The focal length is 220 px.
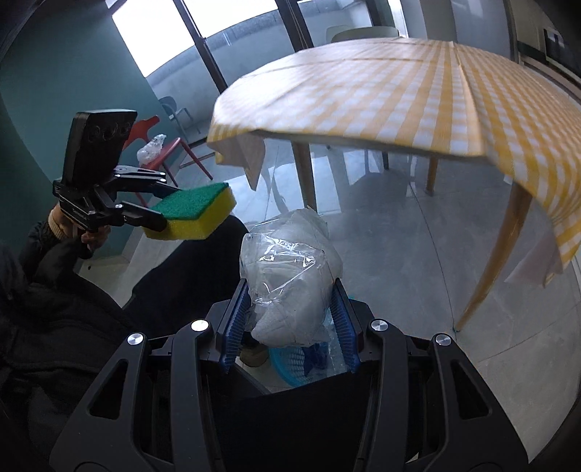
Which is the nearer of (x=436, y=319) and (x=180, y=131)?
(x=436, y=319)

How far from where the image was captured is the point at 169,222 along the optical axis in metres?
0.190

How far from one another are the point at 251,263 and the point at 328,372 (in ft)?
1.770

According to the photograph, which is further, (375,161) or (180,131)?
(180,131)

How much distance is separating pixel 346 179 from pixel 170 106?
7.496 ft

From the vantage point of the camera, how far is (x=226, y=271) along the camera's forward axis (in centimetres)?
41.6

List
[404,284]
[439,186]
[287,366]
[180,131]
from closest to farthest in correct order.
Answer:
[287,366], [404,284], [439,186], [180,131]

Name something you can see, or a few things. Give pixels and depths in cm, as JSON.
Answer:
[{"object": "sponge", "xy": [192, 212], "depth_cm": 18.5}, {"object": "basket", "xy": [298, 363], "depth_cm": 54.4}, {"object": "red chair", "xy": [173, 147], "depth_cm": 130.9}]

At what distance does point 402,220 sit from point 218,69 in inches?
83.59

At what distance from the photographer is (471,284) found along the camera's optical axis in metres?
0.618

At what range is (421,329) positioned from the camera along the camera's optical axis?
0.613 metres

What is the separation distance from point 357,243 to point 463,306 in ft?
1.724

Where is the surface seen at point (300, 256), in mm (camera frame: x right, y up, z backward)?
(6, -14, -115)

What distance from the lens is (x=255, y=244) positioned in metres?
0.131

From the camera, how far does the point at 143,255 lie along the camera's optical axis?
4.524 feet

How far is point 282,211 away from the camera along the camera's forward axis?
46.67 inches

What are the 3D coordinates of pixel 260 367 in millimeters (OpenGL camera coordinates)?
(-109, -515, -716)

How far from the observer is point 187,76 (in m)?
2.152
